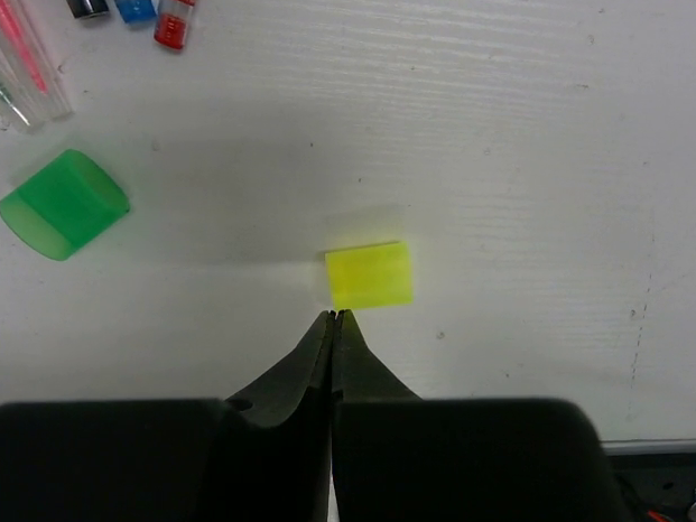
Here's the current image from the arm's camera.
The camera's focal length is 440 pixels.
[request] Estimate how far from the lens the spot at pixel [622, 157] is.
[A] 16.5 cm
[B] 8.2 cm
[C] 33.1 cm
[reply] A
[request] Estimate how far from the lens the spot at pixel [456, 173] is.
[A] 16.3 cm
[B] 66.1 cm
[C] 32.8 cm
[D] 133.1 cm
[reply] A
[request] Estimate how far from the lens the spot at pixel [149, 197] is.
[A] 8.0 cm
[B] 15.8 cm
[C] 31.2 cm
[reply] B
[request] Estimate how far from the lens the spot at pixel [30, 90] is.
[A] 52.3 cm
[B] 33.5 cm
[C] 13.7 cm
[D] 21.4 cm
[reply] C
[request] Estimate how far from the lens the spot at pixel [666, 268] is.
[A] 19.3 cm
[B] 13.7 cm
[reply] A
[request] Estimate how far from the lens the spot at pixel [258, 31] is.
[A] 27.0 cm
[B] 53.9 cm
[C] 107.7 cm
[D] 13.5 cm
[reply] D
